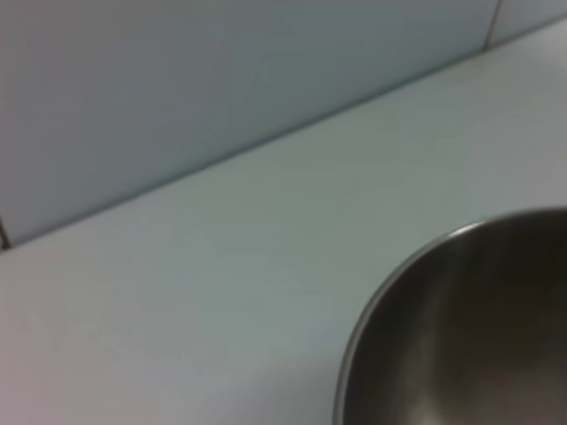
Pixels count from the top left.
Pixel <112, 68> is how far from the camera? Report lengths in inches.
Pixel <112, 68> sits about 12.4 inches away.

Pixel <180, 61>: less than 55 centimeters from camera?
Yes.

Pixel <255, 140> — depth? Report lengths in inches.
Looks like 16.3 inches.

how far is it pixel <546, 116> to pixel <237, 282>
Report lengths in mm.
The distance is about 267 millimeters.

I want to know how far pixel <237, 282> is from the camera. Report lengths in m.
Roughly 0.336 meters from the viewpoint.

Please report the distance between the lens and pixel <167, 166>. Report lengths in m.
Looks like 0.380 meters.

